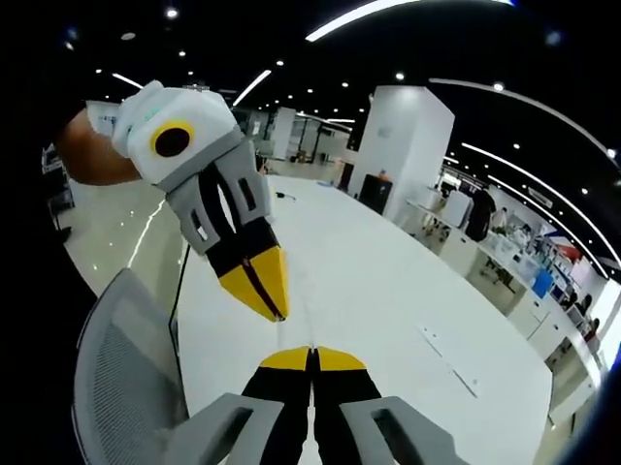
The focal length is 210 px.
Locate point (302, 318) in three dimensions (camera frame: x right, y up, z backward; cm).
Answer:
(-1.9, -16.2, -46.2)

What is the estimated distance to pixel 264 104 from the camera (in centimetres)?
517.0

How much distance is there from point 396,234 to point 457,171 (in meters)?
5.254

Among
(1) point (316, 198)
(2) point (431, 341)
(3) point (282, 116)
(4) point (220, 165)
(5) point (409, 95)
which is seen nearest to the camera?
(4) point (220, 165)

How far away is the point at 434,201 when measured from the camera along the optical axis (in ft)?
8.033

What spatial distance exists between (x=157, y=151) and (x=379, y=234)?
3.565ft

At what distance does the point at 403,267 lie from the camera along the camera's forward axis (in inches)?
31.77

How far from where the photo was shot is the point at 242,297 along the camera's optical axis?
0.476 feet

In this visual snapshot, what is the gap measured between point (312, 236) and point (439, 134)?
9.642 feet

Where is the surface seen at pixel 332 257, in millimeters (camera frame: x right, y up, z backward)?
(78, -30, -740)

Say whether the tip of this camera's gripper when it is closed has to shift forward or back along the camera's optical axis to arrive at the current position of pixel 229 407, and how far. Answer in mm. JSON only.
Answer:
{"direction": "back", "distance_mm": 78}

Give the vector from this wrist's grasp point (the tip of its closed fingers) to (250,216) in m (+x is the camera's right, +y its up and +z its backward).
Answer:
(-0.054, 0.078, -0.013)

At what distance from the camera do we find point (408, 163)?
2275mm

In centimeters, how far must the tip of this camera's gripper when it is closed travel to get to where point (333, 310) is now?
39.7

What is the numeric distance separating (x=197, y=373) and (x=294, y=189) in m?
1.332

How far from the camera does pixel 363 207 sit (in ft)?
4.855

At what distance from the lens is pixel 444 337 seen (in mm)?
487

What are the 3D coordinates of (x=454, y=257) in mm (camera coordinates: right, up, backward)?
(1728, -100, -2047)

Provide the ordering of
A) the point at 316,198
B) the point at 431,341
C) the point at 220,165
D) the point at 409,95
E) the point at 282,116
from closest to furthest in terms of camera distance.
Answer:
the point at 220,165, the point at 431,341, the point at 316,198, the point at 409,95, the point at 282,116

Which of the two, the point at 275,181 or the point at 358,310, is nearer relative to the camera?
the point at 358,310

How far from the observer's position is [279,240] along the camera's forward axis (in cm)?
74.8

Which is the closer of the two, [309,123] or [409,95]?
[409,95]

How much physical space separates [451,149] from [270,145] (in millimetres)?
5371

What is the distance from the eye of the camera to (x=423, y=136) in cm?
217.9

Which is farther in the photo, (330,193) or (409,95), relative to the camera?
(409,95)

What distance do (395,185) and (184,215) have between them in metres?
2.652

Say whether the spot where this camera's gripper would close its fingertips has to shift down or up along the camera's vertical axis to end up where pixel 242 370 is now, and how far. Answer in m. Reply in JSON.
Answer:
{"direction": "down", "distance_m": 0.164}
